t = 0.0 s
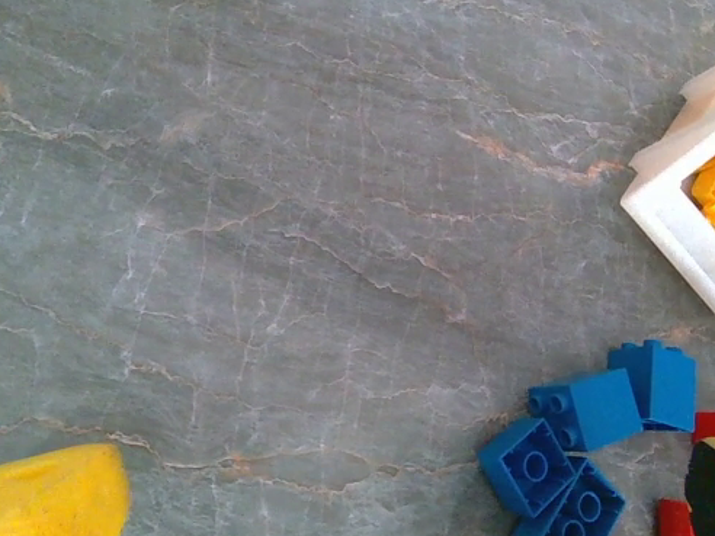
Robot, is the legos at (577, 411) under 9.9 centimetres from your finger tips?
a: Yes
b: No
b

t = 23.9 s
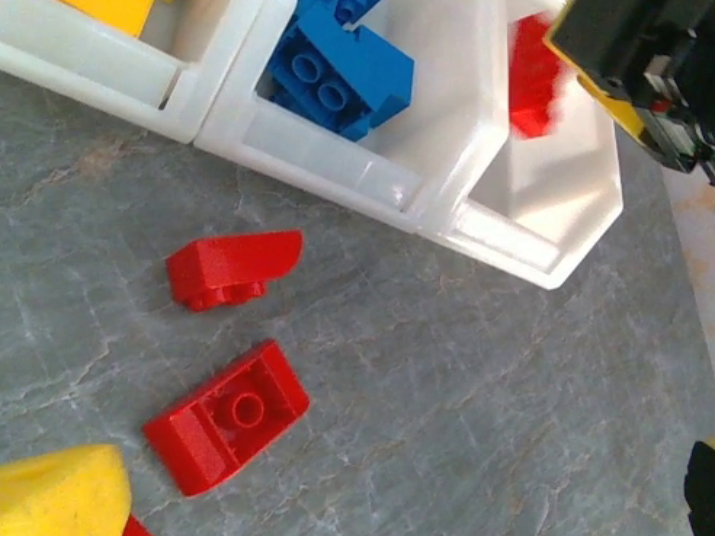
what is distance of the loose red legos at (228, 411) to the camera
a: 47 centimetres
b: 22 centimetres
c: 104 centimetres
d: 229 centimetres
b

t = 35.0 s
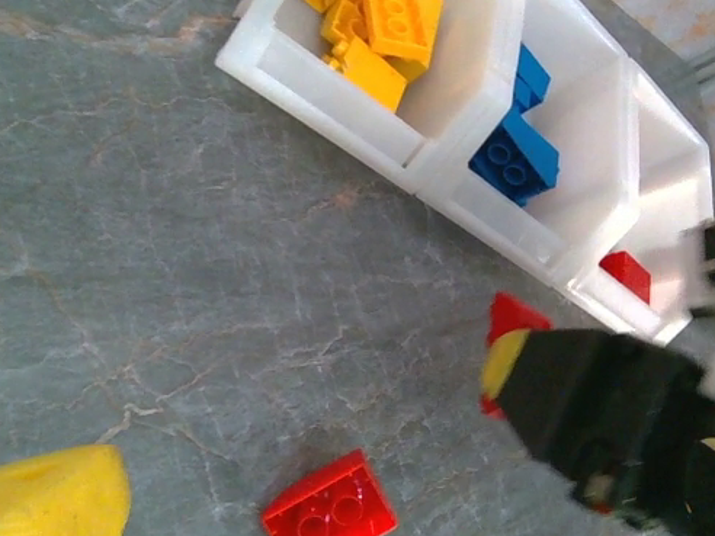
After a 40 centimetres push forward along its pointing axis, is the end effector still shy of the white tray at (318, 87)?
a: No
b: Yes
a

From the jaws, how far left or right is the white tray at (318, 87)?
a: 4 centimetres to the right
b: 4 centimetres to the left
b

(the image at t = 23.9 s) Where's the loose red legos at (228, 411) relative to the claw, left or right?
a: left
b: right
a

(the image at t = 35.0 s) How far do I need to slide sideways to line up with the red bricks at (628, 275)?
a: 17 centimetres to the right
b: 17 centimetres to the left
a

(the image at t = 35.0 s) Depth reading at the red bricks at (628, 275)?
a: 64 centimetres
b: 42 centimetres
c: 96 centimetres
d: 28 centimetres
b

